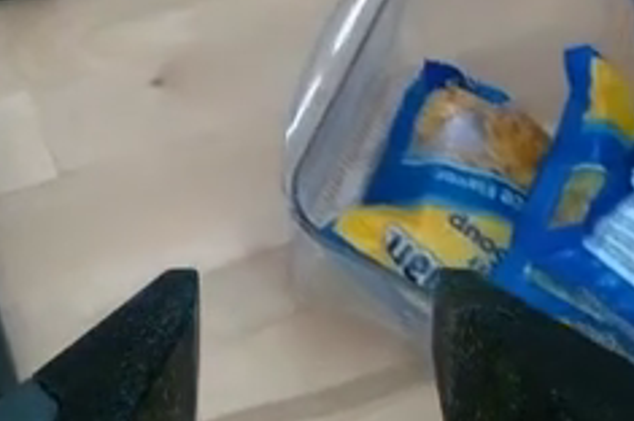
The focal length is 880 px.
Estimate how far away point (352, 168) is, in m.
0.40
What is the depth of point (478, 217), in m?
0.34
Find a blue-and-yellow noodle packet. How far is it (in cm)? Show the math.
Location: (430, 222)
Opposite edges: (384, 147), (515, 219)
Size in pixels = √((515 − 384)² + (219 − 147)²) = 149 px
True size ≈ 6.1 cm
Distance from the camera = focal length × true size / size in pixels = 880 × 6.1 / 149 = 36.0 cm
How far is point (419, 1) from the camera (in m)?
0.45
